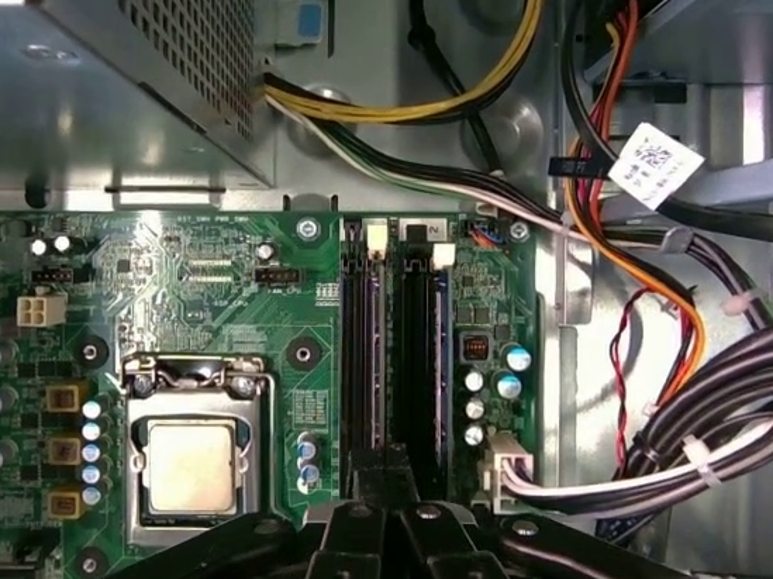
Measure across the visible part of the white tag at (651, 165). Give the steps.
Physical size ≈ 1.3 cm
Opposite edges: (624, 147), (681, 186)
Size in the image = √((681 - 624)² + (186 - 147)²) = 69 px
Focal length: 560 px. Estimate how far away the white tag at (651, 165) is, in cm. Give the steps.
Distance = focal length × physical size / size in the image = 560 × 1.3 / 69 = 10.6 cm
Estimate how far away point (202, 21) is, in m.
0.111
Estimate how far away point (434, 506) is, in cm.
11.5
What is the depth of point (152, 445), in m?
0.187
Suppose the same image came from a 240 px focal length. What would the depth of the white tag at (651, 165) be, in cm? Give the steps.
Distance = focal length × physical size / size in the image = 240 × 1.3 / 69 = 4.5 cm
